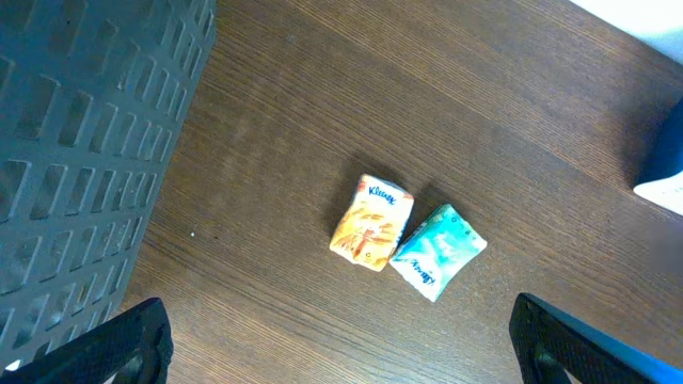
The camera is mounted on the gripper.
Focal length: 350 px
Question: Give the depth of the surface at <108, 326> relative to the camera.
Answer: It's roughly 74 mm from the lens.

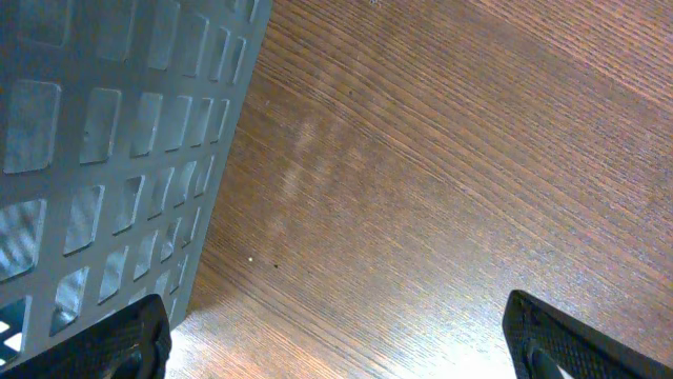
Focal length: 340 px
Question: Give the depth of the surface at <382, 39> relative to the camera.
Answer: It's roughly 222 mm from the lens.

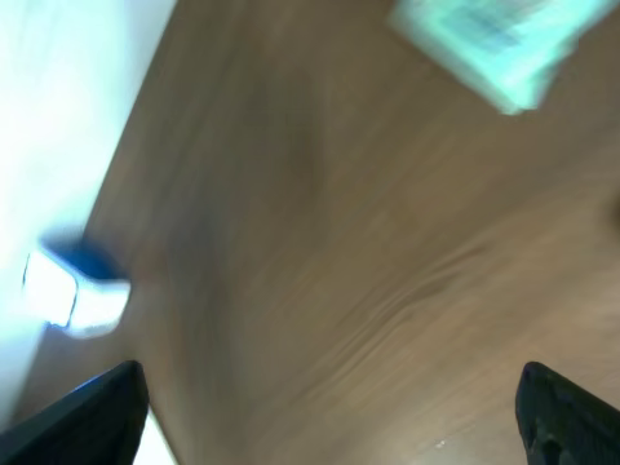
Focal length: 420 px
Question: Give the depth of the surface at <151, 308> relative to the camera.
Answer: It's roughly 588 mm from the lens.

